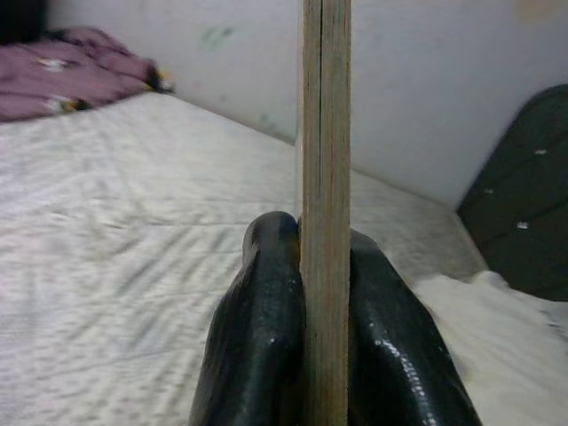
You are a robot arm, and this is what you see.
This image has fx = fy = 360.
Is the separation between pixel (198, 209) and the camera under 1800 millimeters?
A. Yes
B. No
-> A. Yes
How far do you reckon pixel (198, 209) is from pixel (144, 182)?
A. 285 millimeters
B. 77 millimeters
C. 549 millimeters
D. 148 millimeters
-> D. 148 millimeters
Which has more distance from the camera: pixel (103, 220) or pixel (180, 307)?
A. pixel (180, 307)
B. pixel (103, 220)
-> B. pixel (103, 220)
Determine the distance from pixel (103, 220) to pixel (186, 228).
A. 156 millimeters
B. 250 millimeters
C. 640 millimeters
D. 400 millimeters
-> A. 156 millimeters
